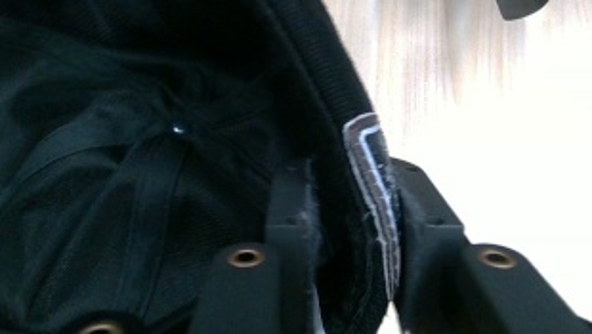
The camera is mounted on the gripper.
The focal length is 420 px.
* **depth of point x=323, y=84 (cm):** 8
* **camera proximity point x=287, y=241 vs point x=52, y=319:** point x=287, y=241
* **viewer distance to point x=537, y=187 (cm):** 17
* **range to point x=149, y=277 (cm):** 17
